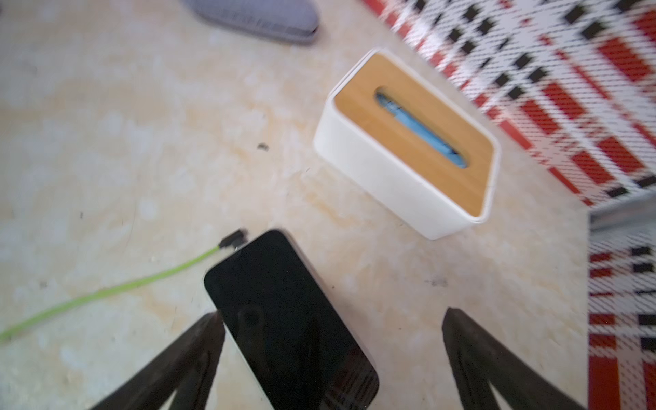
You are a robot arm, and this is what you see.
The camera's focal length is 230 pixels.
sideways move to the phone seen at 308,362 - left 1.8 centimeters
end effector to the phone seen at 308,362 axial - 4.2 centimeters
the phone seen at 308,362 vertical alignment error from the tool axis, hand camera - down 9.1 centimeters
